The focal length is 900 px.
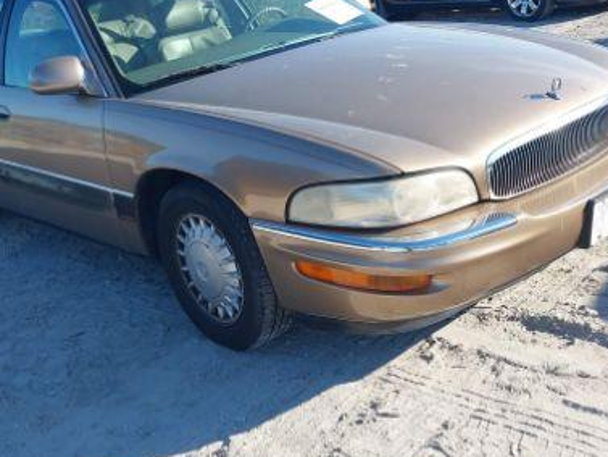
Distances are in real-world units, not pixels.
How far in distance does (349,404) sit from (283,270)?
0.57 meters

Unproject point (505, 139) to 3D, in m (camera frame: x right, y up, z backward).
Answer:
(0.74, 0.33, -3.36)

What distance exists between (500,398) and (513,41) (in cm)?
191

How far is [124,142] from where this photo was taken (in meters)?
3.99

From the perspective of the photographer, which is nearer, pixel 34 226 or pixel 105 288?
pixel 105 288

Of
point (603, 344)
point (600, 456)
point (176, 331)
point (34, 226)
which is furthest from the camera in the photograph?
point (34, 226)

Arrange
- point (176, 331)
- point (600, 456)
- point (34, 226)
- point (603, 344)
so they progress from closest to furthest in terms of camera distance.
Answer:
point (600, 456), point (603, 344), point (176, 331), point (34, 226)

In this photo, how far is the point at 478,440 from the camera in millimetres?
3176

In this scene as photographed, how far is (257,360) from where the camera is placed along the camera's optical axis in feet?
12.7

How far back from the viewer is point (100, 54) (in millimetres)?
4213

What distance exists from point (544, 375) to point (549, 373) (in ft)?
0.07

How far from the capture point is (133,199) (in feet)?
13.3

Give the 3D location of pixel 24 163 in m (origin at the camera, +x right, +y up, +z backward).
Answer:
(-1.52, 0.35, -4.83)

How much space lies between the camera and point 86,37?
426 cm

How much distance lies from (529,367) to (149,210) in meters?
1.77

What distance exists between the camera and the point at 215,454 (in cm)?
332

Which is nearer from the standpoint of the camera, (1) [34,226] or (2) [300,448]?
(2) [300,448]

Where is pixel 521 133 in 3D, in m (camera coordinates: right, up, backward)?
(0.82, 0.36, -3.41)

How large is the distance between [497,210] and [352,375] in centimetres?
91

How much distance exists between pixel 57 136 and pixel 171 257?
39.0 inches

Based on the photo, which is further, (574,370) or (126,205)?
(126,205)

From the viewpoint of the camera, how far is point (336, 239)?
3.23 meters

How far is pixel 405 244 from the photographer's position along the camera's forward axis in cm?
317
